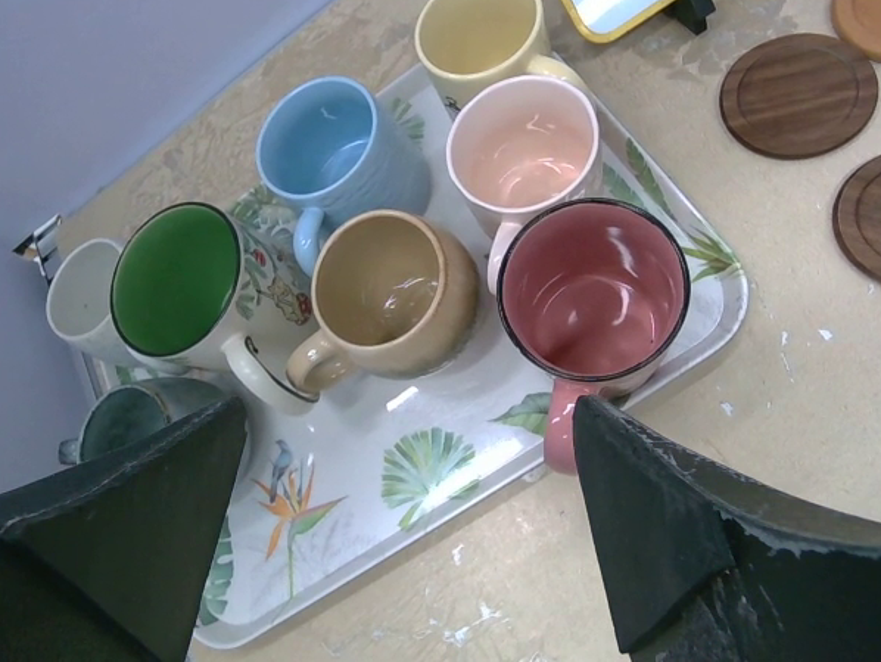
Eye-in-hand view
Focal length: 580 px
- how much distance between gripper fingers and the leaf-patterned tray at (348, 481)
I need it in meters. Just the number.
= 0.277
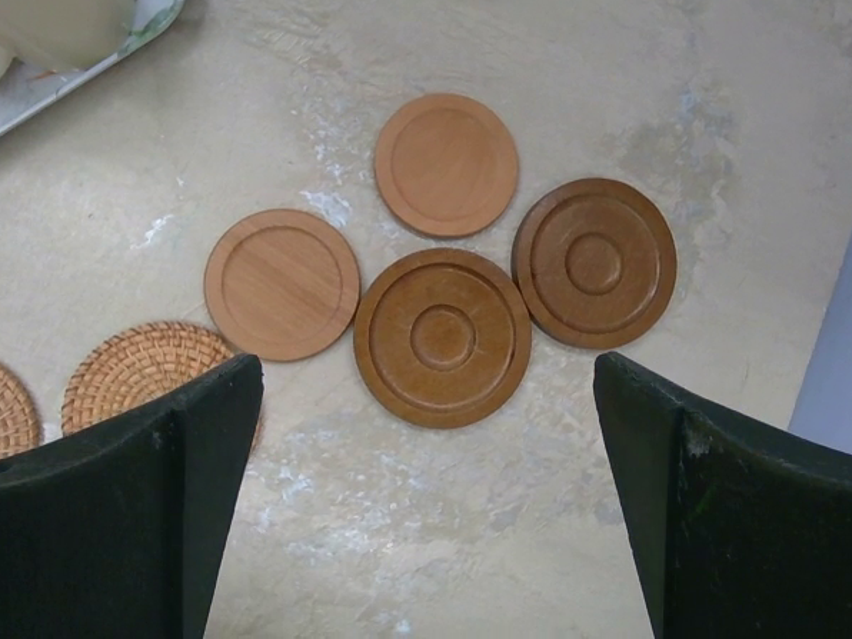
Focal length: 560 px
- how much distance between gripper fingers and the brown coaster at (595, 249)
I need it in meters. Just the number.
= 0.243
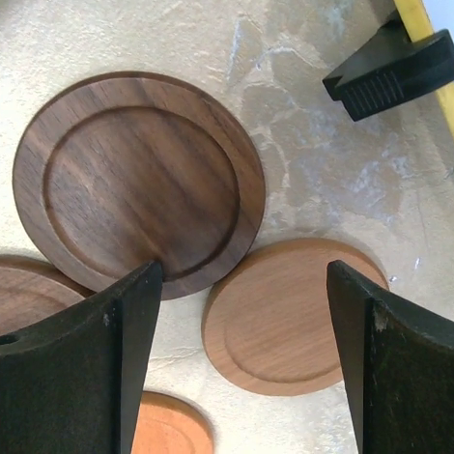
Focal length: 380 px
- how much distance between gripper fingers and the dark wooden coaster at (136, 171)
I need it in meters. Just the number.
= 0.054
